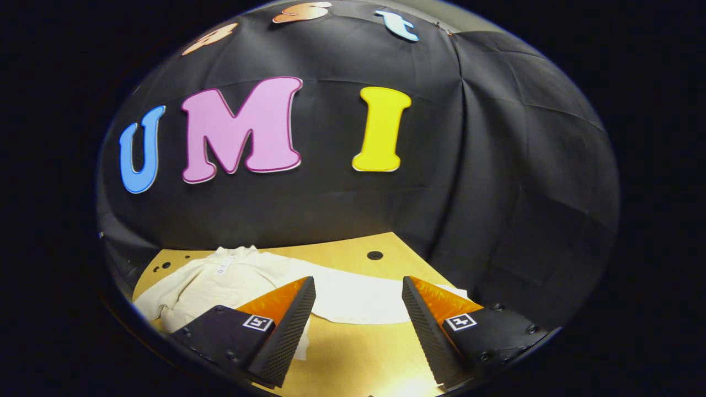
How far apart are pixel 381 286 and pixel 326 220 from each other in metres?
0.32

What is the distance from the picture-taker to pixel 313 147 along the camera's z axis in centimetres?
48.4

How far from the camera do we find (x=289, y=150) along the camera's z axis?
18.06 inches

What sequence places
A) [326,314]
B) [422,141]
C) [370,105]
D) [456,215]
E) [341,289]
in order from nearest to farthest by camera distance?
[326,314], [341,289], [370,105], [422,141], [456,215]

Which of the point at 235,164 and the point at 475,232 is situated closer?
the point at 235,164

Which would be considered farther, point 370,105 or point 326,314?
point 370,105

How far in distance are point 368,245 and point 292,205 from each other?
0.32 metres

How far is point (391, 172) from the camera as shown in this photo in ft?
2.03

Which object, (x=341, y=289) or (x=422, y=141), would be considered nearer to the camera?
(x=341, y=289)

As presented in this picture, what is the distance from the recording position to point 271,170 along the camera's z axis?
46.7 cm

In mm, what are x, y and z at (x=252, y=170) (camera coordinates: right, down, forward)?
(-293, -106, 443)

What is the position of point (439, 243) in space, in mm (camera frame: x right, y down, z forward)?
(419, 228, 776)

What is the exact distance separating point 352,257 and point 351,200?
0.22 m

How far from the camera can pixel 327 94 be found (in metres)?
0.43

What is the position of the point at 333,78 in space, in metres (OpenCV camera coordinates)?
(-0.062, -0.433, 0.412)

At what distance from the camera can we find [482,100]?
1.676ft

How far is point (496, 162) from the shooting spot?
550 millimetres

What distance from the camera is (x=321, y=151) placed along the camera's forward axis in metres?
0.50

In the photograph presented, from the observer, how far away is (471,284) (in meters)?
0.68

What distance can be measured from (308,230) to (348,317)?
0.38 m

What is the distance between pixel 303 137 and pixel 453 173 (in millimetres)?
641

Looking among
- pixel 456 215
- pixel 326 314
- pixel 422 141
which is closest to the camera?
pixel 326 314

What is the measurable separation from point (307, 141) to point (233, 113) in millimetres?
253
